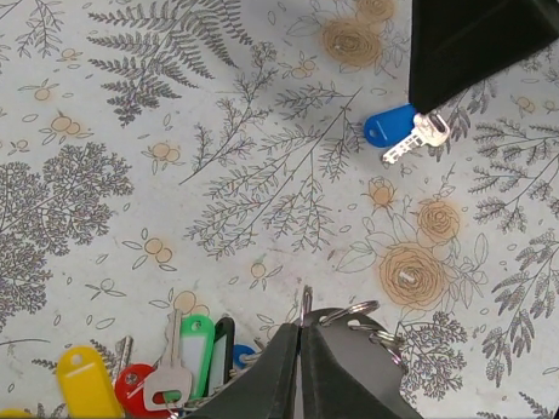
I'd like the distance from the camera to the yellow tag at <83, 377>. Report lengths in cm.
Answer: 22.6 cm
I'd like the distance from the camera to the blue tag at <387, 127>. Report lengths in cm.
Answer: 29.6 cm
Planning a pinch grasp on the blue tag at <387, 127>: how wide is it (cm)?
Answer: 2.1 cm
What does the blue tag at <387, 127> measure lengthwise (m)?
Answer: 0.033 m
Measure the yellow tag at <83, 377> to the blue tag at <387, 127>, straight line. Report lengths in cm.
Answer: 22.3 cm
